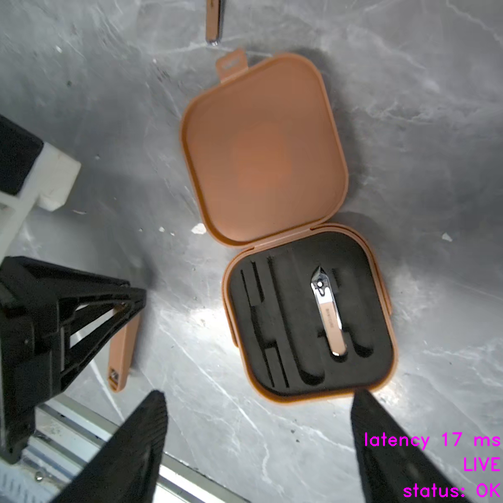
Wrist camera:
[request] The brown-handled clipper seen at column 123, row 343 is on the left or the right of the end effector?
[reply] Left
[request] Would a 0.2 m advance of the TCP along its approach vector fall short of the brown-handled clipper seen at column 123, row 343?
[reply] No
